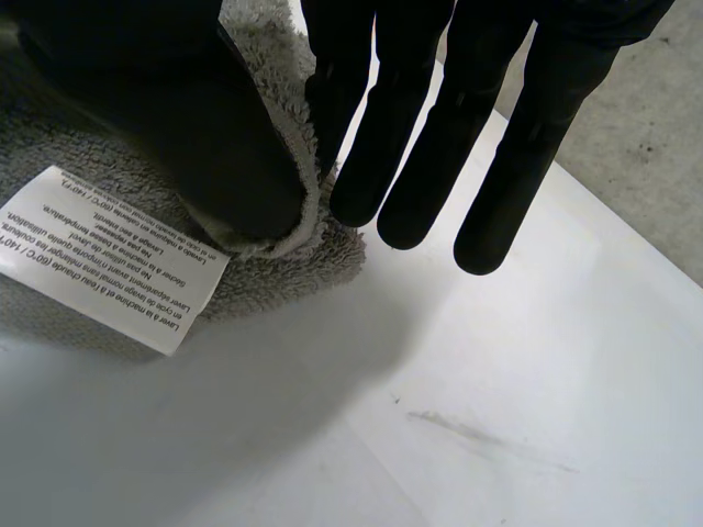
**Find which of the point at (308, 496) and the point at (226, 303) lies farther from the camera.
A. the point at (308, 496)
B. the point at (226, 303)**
B.

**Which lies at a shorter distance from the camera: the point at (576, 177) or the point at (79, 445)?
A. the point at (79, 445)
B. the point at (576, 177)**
A.

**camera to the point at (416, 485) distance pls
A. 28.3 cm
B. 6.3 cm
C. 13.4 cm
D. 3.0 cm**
C.

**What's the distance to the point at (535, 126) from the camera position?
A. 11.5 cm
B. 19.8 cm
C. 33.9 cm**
A.

